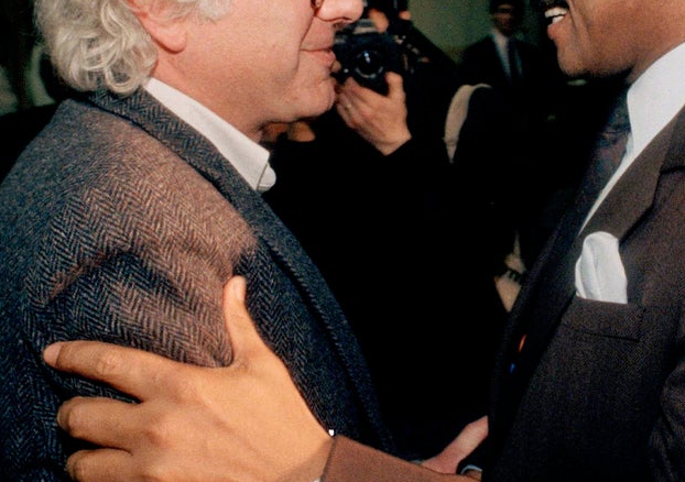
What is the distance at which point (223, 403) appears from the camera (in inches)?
29.9

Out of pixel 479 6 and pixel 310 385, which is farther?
pixel 479 6

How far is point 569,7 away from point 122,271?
0.66 m

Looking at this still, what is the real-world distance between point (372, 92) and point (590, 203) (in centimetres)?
89

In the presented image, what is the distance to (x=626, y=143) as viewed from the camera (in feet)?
3.96

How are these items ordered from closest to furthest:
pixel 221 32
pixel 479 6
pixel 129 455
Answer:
pixel 129 455
pixel 221 32
pixel 479 6

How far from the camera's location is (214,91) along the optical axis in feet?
3.79

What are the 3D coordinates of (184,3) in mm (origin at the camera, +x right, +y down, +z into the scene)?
(-200, -301, 1091)

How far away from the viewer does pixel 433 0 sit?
7659mm

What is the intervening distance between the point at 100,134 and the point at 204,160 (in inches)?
4.5

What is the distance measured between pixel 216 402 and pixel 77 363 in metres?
0.13

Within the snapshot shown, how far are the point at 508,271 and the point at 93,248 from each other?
5.36ft

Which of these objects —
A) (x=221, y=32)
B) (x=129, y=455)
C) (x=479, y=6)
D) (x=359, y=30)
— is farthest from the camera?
(x=479, y=6)

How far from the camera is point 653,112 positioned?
1.01m

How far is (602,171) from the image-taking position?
126 centimetres

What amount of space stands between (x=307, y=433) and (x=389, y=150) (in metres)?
1.27

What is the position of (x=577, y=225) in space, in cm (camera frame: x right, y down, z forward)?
(32, -2, 115)

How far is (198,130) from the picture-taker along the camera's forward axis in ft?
3.63

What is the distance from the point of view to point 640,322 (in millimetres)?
850

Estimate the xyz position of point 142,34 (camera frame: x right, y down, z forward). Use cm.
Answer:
(-25, -26, 110)

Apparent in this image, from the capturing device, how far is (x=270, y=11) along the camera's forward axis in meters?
1.15

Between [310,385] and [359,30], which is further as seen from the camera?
[359,30]

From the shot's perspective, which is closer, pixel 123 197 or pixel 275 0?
pixel 123 197
